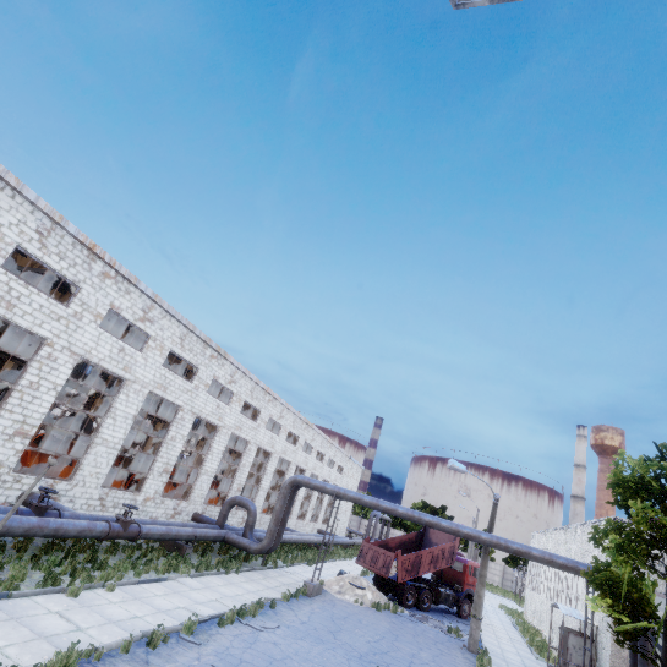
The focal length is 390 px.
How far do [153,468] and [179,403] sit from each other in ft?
12.5

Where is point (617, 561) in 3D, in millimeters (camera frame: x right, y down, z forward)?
(10809, 8701, 14712)

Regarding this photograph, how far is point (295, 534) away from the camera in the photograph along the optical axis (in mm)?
33792

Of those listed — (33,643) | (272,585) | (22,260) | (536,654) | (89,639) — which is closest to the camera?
(33,643)

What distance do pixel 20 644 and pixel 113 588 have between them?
4.40 m

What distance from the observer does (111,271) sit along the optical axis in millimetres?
18209

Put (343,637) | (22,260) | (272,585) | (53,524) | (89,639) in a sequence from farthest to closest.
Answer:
(22,260)
(272,585)
(343,637)
(53,524)
(89,639)

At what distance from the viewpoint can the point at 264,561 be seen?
77.9ft

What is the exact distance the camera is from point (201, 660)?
971 centimetres

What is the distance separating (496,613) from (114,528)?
1394 inches

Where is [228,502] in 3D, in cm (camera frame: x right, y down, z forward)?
(-641, 1035, 2372)

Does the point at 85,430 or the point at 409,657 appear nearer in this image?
the point at 409,657

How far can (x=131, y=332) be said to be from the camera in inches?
1127

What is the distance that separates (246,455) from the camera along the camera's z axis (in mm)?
31047

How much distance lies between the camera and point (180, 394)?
2338 cm

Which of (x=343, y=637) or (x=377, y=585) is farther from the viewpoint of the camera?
(x=377, y=585)

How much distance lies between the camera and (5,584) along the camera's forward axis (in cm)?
990

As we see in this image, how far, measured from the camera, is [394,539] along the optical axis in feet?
91.4

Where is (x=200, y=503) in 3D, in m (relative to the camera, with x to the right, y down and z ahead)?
(-9.07, 11.64, 26.50)

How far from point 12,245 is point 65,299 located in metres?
12.1

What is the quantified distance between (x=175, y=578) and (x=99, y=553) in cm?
318

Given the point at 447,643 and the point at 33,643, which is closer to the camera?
the point at 33,643

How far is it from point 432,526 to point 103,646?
15.1m
